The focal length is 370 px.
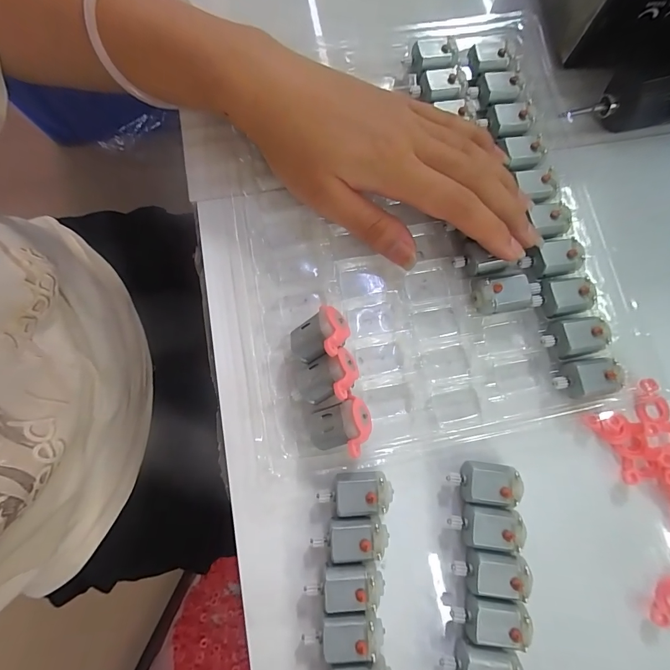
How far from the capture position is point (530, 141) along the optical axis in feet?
0.710

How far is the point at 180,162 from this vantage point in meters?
1.116

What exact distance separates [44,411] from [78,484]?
0.221 ft

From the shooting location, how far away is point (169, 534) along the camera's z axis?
1.320ft

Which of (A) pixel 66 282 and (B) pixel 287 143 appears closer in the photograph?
(B) pixel 287 143

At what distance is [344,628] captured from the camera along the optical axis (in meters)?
0.164

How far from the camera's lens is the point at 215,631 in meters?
0.864

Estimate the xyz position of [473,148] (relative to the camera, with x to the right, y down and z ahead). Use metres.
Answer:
(0.071, -0.096, 0.191)

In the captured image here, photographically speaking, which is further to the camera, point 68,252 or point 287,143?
point 68,252

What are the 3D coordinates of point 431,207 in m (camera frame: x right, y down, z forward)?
(0.049, -0.064, 0.186)

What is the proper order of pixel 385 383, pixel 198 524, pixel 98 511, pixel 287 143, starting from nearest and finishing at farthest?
1. pixel 287 143
2. pixel 385 383
3. pixel 98 511
4. pixel 198 524

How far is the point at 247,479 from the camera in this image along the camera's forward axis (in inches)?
7.46

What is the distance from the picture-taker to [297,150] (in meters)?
0.180

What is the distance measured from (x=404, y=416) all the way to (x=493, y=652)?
109 millimetres

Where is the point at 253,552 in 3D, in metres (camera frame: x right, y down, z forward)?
(-0.039, 0.106, 0.182)

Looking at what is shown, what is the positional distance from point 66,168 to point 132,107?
302 millimetres

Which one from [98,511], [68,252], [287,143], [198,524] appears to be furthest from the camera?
[198,524]

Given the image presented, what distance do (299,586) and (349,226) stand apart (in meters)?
0.179

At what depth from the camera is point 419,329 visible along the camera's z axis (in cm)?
20.6

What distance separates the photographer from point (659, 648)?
0.580ft

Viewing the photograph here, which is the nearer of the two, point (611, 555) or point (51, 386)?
point (611, 555)

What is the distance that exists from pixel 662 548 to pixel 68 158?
1.441 m

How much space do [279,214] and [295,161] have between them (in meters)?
0.040
